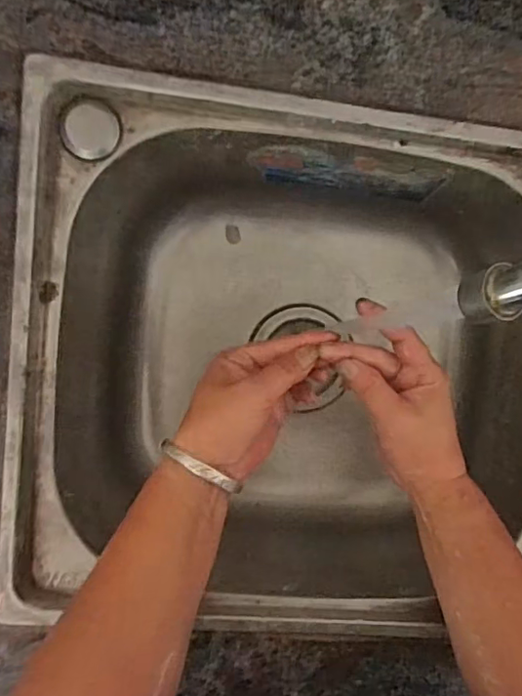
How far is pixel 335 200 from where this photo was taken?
560 mm

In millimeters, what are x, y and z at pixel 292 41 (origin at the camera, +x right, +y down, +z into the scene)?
(23, -202, 385)

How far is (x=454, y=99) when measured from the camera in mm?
385

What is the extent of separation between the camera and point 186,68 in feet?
1.267

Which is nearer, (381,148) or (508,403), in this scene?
(381,148)

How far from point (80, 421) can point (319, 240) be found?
0.936 feet

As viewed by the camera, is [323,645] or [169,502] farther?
[323,645]

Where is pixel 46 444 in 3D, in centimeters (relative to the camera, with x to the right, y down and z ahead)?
(-14.7, 6.9, 40.8)

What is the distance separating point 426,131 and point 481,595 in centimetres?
32.0

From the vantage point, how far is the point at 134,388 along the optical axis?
1.788 feet

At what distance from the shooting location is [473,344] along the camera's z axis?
53.3 centimetres

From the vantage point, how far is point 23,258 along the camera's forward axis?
391mm

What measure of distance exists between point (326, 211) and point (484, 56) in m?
0.211

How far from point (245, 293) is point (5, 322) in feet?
0.791

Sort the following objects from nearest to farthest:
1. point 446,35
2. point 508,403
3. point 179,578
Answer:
point 179,578, point 446,35, point 508,403

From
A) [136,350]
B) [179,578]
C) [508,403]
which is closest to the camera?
[179,578]

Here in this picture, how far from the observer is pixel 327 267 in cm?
57.4

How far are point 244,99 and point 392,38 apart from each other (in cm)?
10.9

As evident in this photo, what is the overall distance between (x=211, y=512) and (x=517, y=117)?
0.347 meters

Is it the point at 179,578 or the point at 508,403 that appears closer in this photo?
the point at 179,578

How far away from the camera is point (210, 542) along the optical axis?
14.63 inches

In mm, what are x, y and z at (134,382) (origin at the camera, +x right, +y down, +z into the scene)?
(-116, 34, 545)

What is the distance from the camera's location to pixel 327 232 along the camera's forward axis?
568mm
